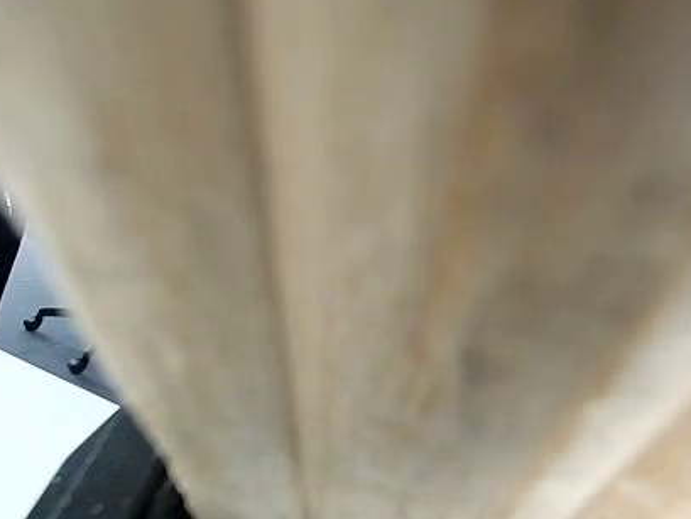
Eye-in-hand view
- more distant of pixel (x=362, y=117) / pixel (x=642, y=435): pixel (x=362, y=117)
- line length pixel (x=595, y=154) to pixel (x=634, y=114): 0.7 cm
- distance pixel (x=558, y=129) to pixel (x=642, y=435): 3.5 cm
- depth to pixel (x=634, y=114): 5.9 cm
- depth of pixel (x=426, y=110): 6.2 cm
- spatial distance pixel (x=362, y=117) to pixel (x=426, y=110): 0.8 cm
